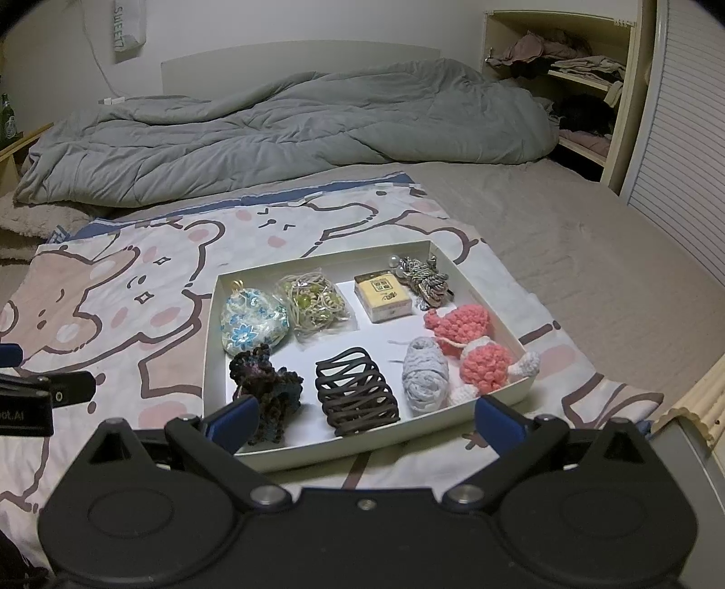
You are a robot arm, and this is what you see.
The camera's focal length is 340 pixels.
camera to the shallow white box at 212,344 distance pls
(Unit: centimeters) 35.0 cm.
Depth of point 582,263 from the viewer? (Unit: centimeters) 57.3 cm.
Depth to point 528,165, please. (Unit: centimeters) 97.2 cm.
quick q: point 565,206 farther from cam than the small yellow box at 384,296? Yes.
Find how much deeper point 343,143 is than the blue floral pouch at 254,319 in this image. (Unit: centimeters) 46.1 cm.
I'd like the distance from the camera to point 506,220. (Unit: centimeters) 68.4 cm.
